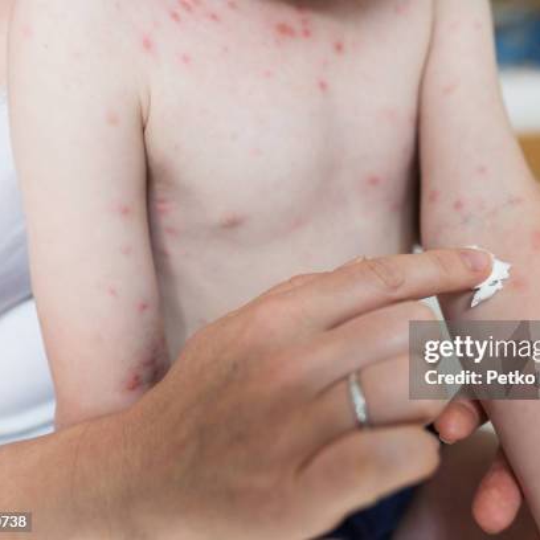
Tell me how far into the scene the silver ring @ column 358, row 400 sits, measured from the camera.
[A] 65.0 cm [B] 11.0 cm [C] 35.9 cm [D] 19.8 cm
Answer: [C]
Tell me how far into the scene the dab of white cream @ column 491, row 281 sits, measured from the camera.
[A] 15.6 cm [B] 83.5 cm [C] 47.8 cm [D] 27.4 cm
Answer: [C]
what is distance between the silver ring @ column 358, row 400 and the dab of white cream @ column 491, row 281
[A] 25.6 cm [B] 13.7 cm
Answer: [B]
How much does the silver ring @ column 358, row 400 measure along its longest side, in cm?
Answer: 1.7 cm
